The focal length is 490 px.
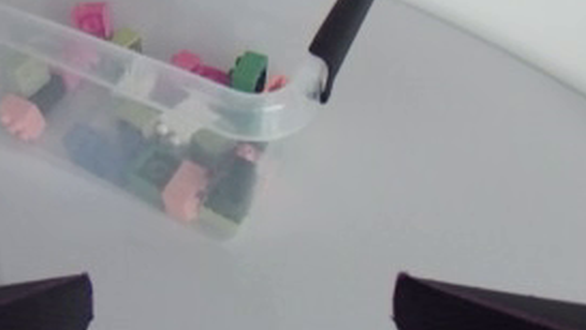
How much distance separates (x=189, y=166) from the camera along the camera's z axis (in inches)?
10.66

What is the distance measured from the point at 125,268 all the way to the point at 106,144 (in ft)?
0.297

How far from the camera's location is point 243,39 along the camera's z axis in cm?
38.5

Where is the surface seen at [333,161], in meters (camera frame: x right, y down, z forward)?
(0.034, -0.003, 0.405)

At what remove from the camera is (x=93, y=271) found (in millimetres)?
318

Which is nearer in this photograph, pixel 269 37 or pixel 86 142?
pixel 86 142

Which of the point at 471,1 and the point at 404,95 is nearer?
the point at 404,95

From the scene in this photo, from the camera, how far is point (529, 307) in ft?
0.217

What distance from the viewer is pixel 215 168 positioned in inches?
10.46

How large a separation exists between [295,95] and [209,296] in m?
0.179

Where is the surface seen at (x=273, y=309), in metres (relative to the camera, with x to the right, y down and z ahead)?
(-0.012, 0.099, 0.323)

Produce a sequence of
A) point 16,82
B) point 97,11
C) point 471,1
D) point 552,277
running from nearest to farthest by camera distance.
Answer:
point 16,82, point 552,277, point 97,11, point 471,1

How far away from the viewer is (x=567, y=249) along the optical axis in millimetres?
387

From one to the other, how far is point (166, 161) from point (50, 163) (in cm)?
14.8

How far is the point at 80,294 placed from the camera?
9.2 centimetres

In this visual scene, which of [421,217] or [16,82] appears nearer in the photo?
[16,82]

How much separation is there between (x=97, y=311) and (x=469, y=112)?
37.9cm

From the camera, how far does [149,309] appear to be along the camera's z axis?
1.014 ft

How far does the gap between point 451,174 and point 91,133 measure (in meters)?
0.296

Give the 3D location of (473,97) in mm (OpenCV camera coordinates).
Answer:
(187, -69, 479)

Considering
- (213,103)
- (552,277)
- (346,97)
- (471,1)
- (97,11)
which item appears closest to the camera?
(213,103)

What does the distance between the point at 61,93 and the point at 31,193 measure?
0.127m

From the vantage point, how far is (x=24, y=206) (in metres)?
0.336
